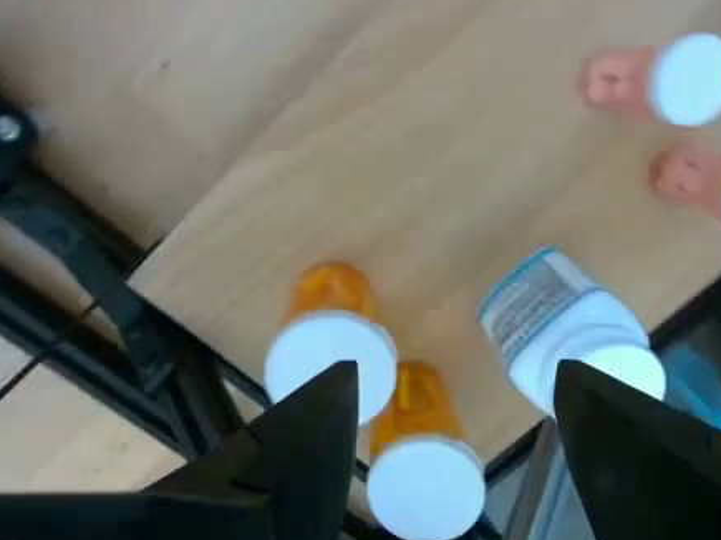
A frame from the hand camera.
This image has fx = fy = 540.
[INFO] distance from fingertips to the round white cap at <696, 65>: 13.0 cm.
[INFO] fingertip distance (the small bottle at <552, 317>): 9.8 cm.
